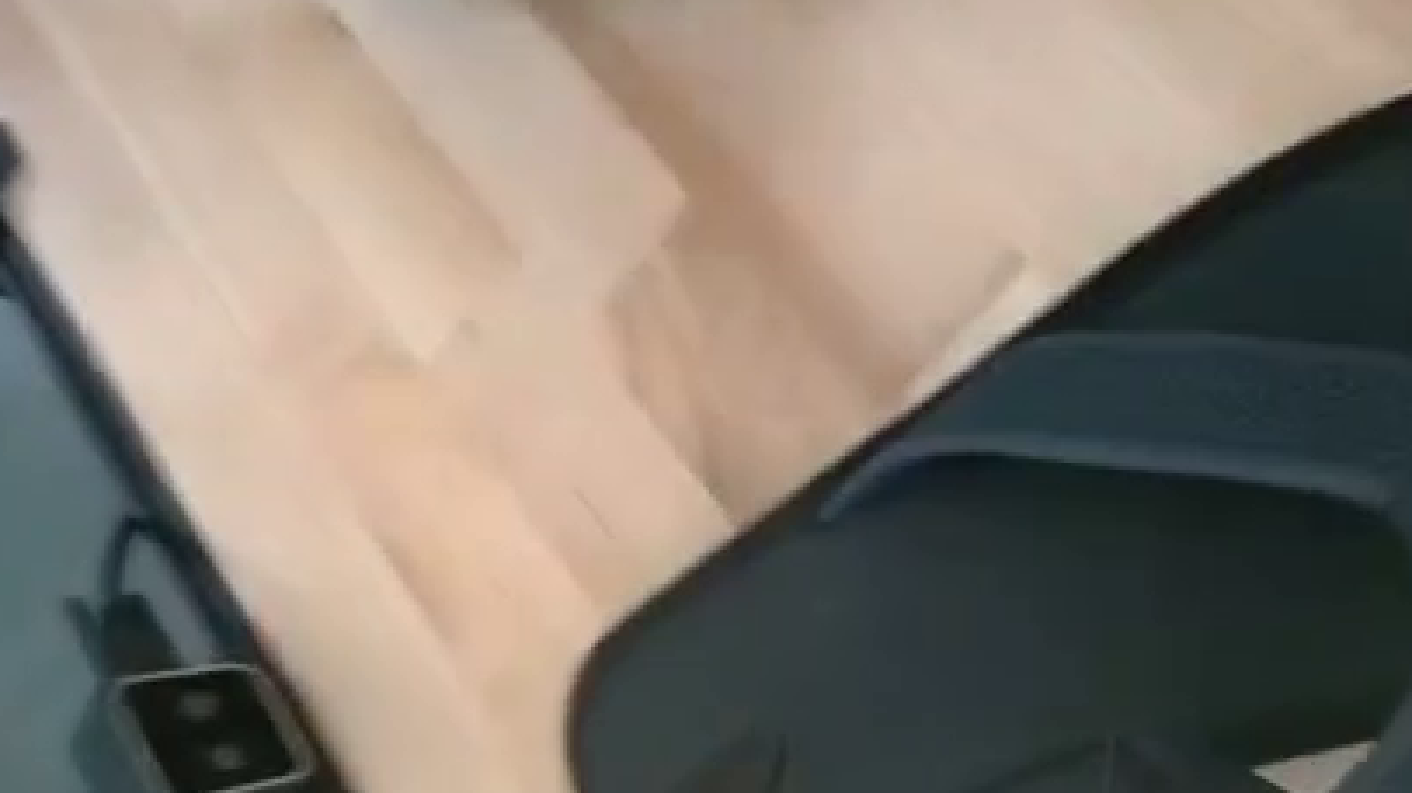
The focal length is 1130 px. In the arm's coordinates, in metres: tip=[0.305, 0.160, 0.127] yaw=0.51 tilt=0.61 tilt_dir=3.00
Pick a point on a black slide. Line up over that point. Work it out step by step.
Black slide: at (1149, 568)
Going straight down, the gripper lands at: (1214, 658)
Error right in the image ≈ -0.012 m
Error up in the image ≈ 0.016 m
Image right, in the arm's axes = (cos(yaw), sin(yaw)) = (cos(0.51), sin(0.51)) = (0.873, 0.488)
Image up, in the arm's axes = (-sin(yaw), cos(yaw)) = (-0.488, 0.873)
Move = error right × image right + error up × image up = -0.012 × (0.873, 0.488) + 0.016 × (-0.488, 0.873) = (-0.018, 0.008) m
New position = tip + move = (0.305, 0.160) + (-0.018, 0.008) = (0.287, 0.168) m
Length of the move = √((-0.018)² + 0.008²) = 0.01970 m
Lined up before moving (within 0.02 m)? 0.01970 < 0.02, so yes
